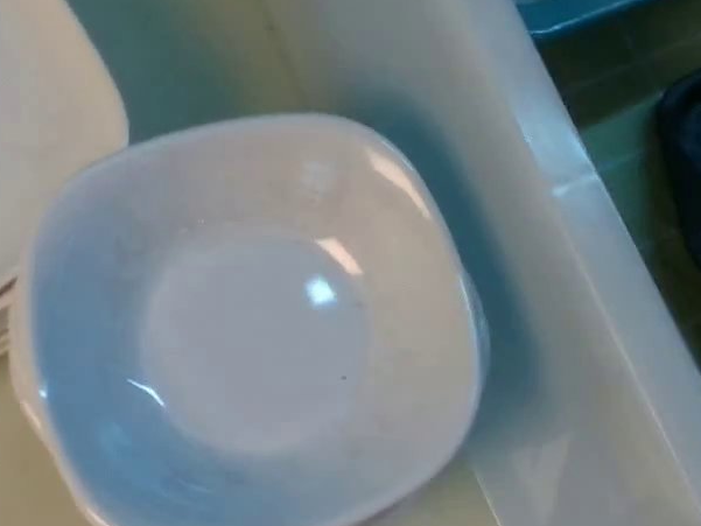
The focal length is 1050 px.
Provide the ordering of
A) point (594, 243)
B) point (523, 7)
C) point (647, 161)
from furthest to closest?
point (647, 161)
point (523, 7)
point (594, 243)

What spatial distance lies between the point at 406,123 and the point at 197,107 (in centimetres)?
12.0

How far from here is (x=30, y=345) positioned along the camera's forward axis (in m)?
0.312

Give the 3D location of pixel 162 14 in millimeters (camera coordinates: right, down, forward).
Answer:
(-80, -107, 466)

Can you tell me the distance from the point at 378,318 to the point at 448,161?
59mm

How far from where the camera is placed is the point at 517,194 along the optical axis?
318 millimetres

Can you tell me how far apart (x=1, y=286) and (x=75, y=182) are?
55 mm

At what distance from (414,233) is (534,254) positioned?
3.9 cm

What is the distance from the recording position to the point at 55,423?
30.8 cm

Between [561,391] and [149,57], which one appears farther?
[149,57]

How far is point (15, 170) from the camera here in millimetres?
374

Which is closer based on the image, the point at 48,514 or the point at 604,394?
the point at 604,394

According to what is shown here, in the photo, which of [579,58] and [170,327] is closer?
[170,327]

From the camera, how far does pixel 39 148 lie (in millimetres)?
377

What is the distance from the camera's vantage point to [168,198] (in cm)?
33.1

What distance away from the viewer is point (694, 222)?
462 mm

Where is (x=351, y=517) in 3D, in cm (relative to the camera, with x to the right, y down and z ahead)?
(0.0, 7.2, 29.6)

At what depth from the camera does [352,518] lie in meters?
0.296

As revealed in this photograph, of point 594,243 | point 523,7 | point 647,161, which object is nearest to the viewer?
point 594,243

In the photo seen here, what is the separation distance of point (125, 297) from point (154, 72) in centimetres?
15.3

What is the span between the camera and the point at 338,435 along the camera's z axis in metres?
0.325

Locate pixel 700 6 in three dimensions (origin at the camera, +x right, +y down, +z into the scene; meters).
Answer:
(0.172, -0.126, 0.512)

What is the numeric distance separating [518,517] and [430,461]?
0.391ft
